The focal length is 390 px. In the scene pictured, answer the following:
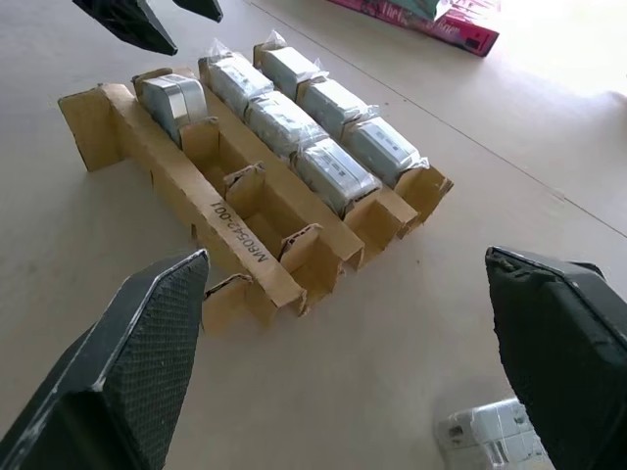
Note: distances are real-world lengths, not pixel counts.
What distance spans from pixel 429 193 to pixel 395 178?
0.030 m

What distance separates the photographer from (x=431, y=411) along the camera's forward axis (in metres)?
0.197

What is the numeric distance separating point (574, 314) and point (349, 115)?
205 millimetres

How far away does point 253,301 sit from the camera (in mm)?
197

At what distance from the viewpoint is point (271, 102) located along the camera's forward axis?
24.0cm

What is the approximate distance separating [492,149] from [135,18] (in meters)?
0.286

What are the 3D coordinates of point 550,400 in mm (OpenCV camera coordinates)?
(45, 31, 71)

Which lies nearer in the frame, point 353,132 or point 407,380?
point 407,380

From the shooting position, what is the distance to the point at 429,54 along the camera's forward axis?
0.408 m

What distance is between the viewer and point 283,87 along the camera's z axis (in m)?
0.264

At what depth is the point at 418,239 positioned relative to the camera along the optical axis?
0.263 metres

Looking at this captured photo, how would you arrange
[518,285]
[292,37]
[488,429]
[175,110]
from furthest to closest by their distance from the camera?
[292,37], [175,110], [488,429], [518,285]

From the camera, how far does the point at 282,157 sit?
230 millimetres

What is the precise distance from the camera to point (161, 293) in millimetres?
73

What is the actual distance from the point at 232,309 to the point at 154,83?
131 mm

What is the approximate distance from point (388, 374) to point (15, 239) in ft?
0.697

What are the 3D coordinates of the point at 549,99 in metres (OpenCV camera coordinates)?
(0.252, -0.141, 0.403)

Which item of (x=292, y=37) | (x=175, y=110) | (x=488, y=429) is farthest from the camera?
(x=292, y=37)

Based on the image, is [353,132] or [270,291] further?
[353,132]

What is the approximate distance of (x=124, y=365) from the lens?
2.35 inches

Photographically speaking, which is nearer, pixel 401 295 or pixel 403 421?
pixel 403 421

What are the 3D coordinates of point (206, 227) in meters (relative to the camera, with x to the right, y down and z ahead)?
(-0.054, -0.003, 0.204)

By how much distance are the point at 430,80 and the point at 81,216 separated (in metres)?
0.329
